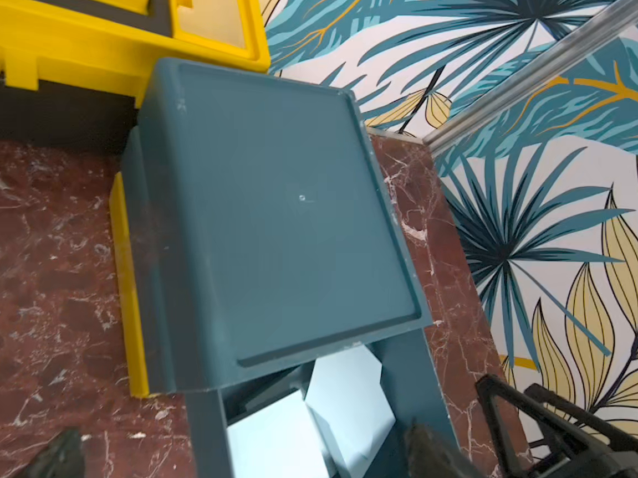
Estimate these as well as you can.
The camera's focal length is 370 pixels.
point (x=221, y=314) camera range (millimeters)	201
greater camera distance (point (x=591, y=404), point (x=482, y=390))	point (x=591, y=404)
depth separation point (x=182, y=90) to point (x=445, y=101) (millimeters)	556
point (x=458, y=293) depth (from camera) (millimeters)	746
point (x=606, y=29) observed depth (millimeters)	682
